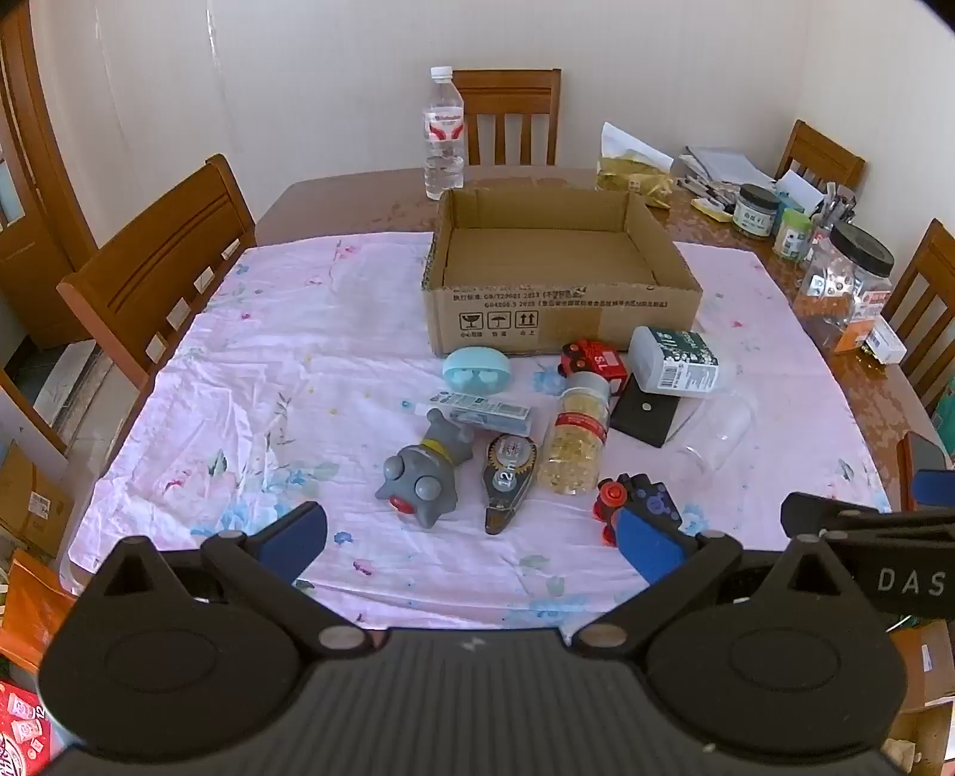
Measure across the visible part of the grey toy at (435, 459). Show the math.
Physical span ~ 7.3 cm
Endpoints: (402, 512), (457, 425)
Apparent span = sqrt((457 - 402)**2 + (512 - 425)**2) = 103 px
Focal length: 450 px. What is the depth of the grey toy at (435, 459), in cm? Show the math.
Depth = focal length * physical span / apparent span = 450 * 7.3 / 103 = 31.9 cm
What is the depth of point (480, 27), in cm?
99.8
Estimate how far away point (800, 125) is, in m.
1.015
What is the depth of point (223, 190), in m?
0.612
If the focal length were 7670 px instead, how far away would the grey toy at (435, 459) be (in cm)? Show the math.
Depth = focal length * physical span / apparent span = 7670 * 7.3 / 103 = 543.6 cm
